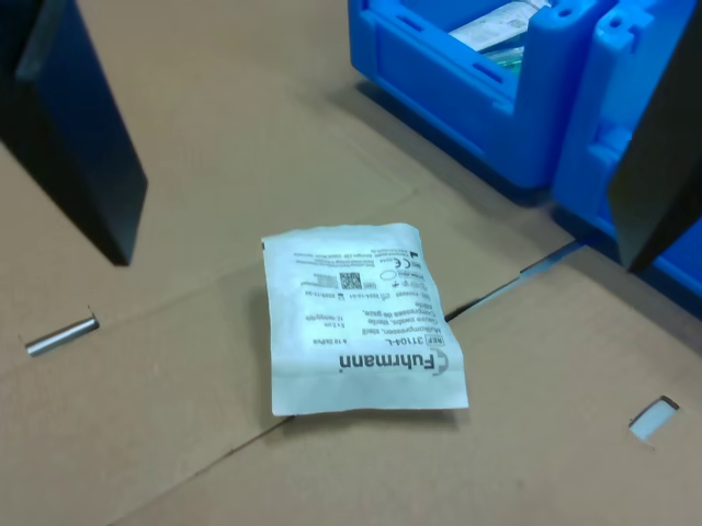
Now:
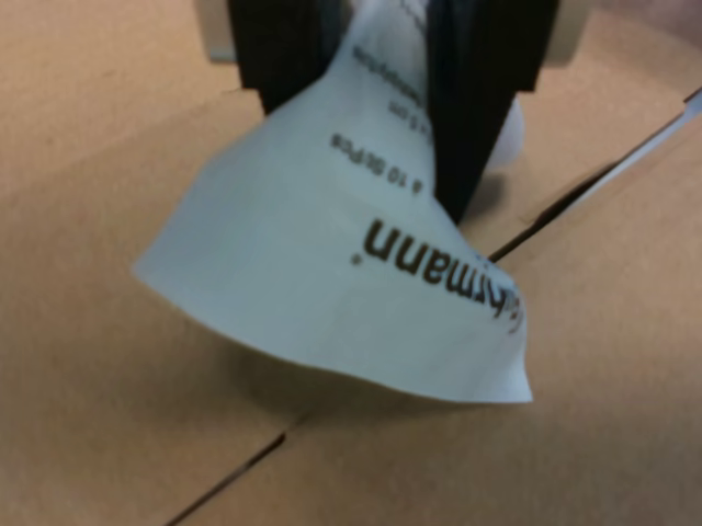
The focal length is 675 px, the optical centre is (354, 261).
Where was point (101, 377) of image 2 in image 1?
[241, 368]
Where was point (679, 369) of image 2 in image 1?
[483, 389]
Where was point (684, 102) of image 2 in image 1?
[520, 272]
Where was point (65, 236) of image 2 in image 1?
[221, 308]
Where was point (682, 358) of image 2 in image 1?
[485, 385]
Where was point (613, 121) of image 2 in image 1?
[480, 277]
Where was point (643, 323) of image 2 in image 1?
[472, 369]
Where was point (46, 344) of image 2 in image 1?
[218, 353]
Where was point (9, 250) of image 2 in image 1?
[198, 312]
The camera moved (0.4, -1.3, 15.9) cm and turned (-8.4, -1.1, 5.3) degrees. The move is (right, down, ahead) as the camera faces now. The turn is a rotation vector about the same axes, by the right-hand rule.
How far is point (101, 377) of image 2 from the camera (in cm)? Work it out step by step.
Match in image 1: (241, 368)
Lens distortion: small
Corrected for the turn = (241, 368) rotated by (8.4, 1.1, -5.3) degrees = (261, 277)
Shift in x = 261 - 101 = 160 px
Pixels from centre = 261 - 354 = -93 px
Depth = (focal length × move right - pixels from centre × move ahead) / shift = (675 × 0.4 - (-93) × 15.9) / 160 = (270 - (-1478.7)) / 160 = 1748.7 / 160 = 10.9 cm
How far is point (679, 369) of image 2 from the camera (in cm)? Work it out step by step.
Match in image 1: (483, 389)
Lens distortion: small
Corrected for the turn = (483, 389) rotated by (8.4, 1.1, -5.3) degrees = (501, 276)
Shift in x = 501 - 679 = -178 px
Pixels from centre = 501 - 354 = 147 px
Depth = (focal length × move right - pixels from centre × move ahead) / shift = (675 × 0.4 - 147 × 15.9) / (-178) = (270 - 2337.3) / (-178) = -2067.3 / (-178) = 11.6 cm
